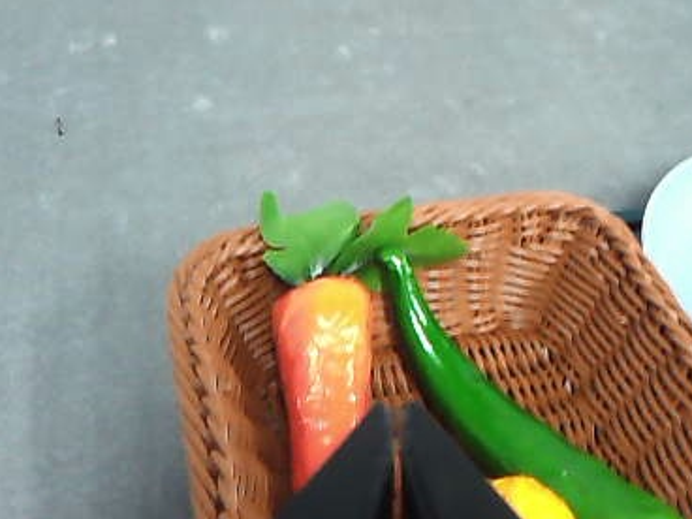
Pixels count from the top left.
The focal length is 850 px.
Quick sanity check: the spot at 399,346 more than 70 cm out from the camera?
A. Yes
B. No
B
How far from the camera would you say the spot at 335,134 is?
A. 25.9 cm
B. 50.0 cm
B
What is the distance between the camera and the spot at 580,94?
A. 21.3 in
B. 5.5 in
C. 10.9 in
A
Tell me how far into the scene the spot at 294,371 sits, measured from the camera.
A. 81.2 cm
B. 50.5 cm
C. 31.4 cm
C
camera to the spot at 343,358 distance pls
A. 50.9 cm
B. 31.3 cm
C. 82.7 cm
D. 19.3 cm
B
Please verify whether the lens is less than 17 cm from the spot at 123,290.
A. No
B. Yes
A
